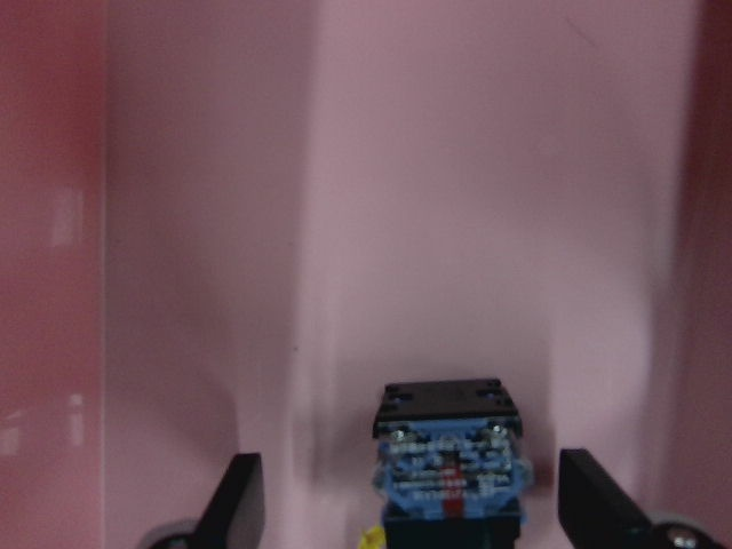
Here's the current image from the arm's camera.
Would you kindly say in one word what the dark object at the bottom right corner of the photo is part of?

Gripper

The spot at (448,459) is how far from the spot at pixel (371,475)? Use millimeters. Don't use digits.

forty-one millimetres

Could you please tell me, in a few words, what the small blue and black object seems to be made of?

Hard plastic

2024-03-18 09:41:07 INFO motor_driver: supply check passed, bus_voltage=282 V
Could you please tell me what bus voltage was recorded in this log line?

The recorded bus voltage was 282 V.

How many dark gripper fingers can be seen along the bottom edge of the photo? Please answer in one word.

Two

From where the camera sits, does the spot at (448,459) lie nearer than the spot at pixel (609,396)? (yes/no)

yes

